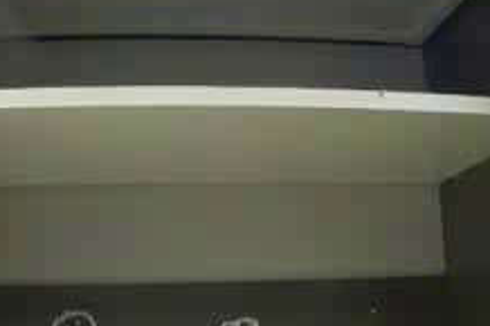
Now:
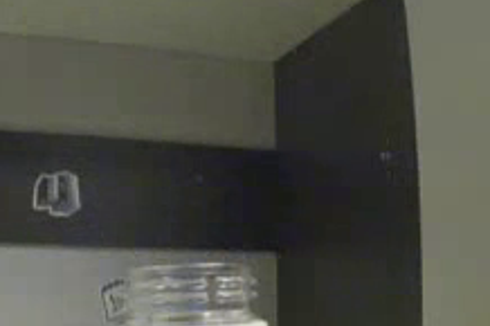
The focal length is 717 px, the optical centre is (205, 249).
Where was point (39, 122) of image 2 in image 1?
[218, 268]
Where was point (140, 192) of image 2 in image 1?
out of view
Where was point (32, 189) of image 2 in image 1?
out of view
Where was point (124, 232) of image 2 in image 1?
out of view
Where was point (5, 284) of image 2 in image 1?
out of view
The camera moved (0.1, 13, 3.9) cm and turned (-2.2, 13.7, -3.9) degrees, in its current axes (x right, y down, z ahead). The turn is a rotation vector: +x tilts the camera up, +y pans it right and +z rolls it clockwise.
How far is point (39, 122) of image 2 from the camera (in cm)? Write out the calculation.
Same point in image 1: (218, 268)
Lens distortion: too large to triangulate
Depth by eye ~ 68.1 cm
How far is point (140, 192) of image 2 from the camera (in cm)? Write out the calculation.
Same point in image 1: out of view, so can't triangulate
Depth by eye ~ 70.8 cm
